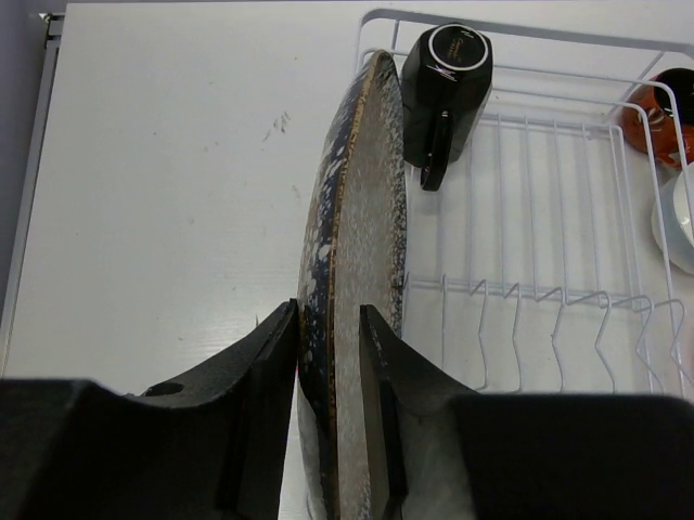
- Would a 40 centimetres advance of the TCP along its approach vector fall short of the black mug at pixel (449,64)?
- No
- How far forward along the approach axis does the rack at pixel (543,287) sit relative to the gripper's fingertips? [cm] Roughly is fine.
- Around 17 centimetres forward.
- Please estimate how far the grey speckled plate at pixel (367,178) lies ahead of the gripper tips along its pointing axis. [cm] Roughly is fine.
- Close to 10 centimetres.
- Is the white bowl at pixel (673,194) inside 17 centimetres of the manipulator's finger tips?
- No
